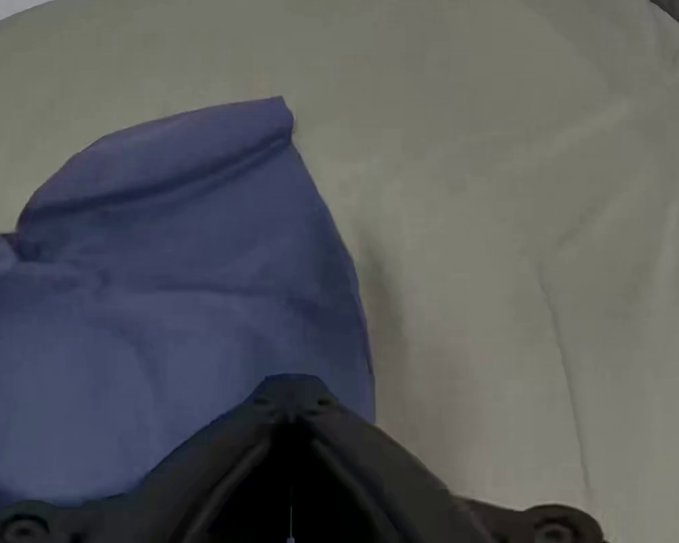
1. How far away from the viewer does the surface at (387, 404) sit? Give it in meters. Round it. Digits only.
0.18
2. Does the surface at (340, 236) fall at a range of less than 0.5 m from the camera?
Yes
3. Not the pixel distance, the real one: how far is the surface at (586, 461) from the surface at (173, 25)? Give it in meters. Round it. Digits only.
0.59
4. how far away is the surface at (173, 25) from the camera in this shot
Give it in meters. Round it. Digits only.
0.40
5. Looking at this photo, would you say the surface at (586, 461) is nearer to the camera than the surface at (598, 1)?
Yes
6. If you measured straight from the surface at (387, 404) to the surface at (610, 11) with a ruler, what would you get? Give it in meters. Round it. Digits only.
0.62
